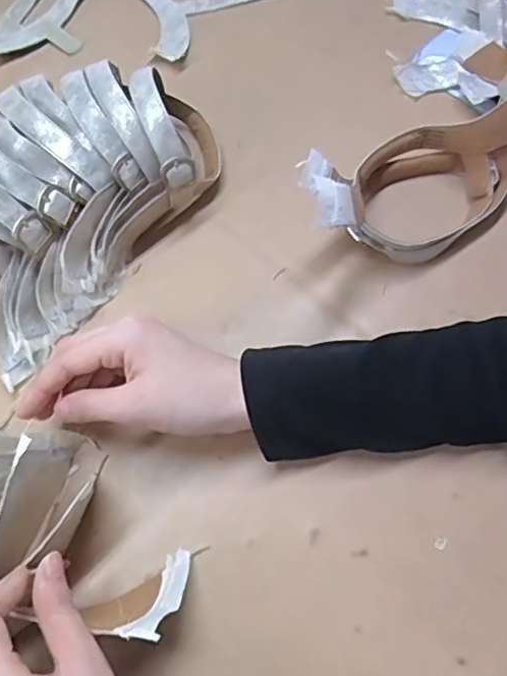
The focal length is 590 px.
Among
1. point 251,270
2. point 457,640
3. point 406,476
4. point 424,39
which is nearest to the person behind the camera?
point 457,640

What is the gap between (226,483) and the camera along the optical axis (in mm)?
374

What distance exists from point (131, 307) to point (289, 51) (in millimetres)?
292

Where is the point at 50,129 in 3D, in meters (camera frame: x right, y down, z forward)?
(-0.140, -0.143, 0.400)

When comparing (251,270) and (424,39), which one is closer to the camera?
(251,270)

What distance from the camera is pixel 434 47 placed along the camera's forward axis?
51.4cm

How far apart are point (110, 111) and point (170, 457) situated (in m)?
0.240

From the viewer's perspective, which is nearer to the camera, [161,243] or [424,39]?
[161,243]

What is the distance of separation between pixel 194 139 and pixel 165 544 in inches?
12.39

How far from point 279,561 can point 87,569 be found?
0.112 meters

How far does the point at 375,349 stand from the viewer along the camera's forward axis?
0.352 metres

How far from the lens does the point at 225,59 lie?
52.8 centimetres

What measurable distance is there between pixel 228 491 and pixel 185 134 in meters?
0.294

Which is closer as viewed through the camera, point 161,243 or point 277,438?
point 277,438

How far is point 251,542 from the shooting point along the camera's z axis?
35.6cm

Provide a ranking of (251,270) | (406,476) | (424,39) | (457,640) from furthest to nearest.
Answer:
(424,39)
(251,270)
(406,476)
(457,640)

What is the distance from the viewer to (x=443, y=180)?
45.9cm

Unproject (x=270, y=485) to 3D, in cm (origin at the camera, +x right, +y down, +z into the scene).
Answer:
(1.0, 8.9, 36.9)

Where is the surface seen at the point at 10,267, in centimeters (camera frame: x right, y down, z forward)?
(-16.8, -4.9, 40.7)

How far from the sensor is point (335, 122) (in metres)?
0.503

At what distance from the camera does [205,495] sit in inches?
14.67

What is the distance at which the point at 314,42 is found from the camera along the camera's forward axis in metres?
0.531

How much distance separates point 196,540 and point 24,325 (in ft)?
0.599
